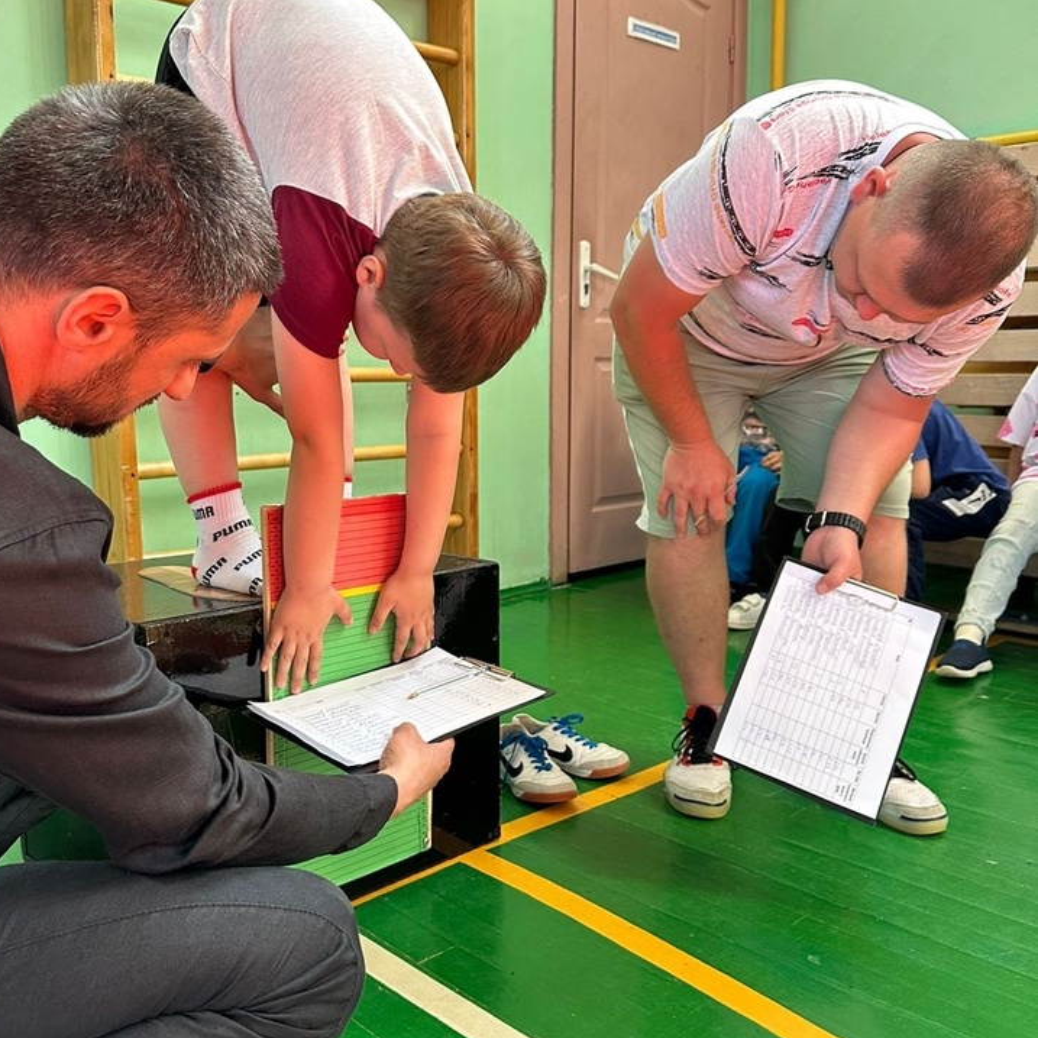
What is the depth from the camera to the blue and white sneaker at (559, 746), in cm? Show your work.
Edges: (521, 715), (617, 777)
True span across the view ≈ 20.1 cm
Span in pixels = √((617 - 521)² + (777 - 715)²) = 114 px
Focal length ≈ 1070 px
Distance = focal length × true span / span in pixels = 1070 × 20.1 / 114 = 188.7 cm
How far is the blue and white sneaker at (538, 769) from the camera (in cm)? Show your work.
Edges: (504, 725), (562, 803)
True span across the view ≈ 16.3 cm
Span in pixels = √((562 - 504)² + (803 - 725)²) = 97 px
Distance = focal length × true span / span in pixels = 1070 × 16.3 / 97 = 179.8 cm
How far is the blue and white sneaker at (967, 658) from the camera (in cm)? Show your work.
Edges: (935, 666), (992, 666)
True span across the view ≈ 12.7 cm
Span in pixels = 992 - 935 = 57 px
Distance = focal length × true span / span in pixels = 1070 × 12.7 / 57 = 238.4 cm
